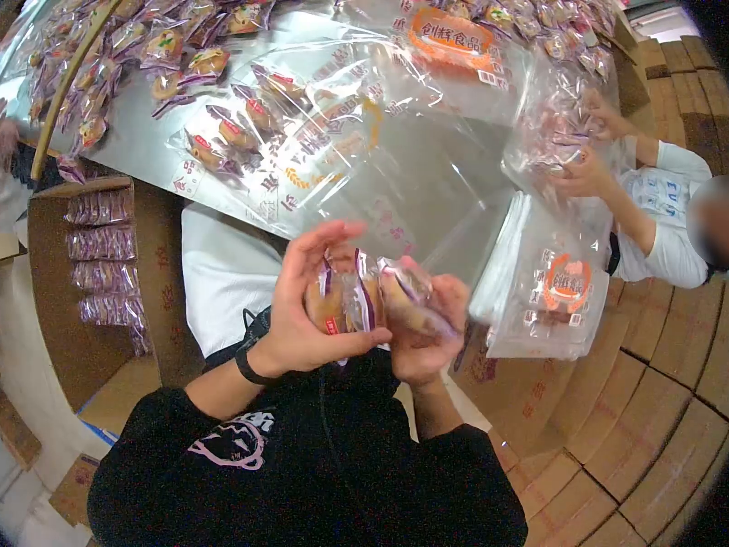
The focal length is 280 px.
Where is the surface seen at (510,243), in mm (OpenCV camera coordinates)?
(263, -53, 452)

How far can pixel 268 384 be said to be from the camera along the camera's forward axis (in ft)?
1.004

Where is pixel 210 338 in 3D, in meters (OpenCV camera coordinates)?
(-0.272, 0.117, 0.435)

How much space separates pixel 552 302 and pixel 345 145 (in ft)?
1.656

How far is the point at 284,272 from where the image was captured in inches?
8.96

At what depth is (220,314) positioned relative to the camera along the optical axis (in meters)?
0.434

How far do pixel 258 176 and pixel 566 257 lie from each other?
1.973 ft

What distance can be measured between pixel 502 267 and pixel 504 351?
0.548ft

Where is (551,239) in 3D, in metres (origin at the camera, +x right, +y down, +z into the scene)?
(0.379, -0.067, 0.471)

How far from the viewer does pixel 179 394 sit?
291 mm

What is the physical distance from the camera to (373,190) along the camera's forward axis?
1.332ft

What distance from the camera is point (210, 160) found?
29.4cm

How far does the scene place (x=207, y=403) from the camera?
0.924 feet

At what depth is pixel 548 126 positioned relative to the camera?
0.453 metres

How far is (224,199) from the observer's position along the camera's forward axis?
1.177 feet
